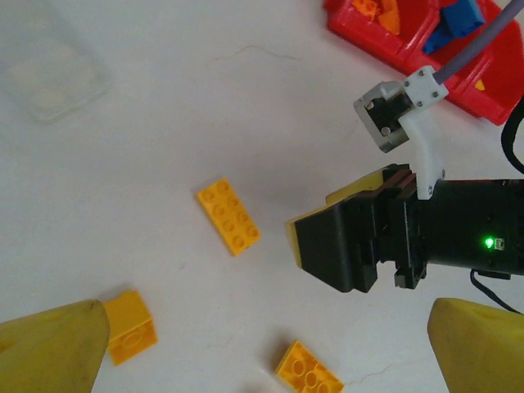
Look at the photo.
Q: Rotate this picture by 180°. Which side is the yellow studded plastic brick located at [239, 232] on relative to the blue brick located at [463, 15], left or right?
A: Right.
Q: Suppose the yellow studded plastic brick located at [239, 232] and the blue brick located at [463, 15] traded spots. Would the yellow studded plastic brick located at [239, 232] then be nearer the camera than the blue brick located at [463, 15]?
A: No.
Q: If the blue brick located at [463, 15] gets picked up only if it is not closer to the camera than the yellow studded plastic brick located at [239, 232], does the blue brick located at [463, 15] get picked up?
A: Yes.
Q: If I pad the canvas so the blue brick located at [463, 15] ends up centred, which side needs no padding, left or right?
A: Left.
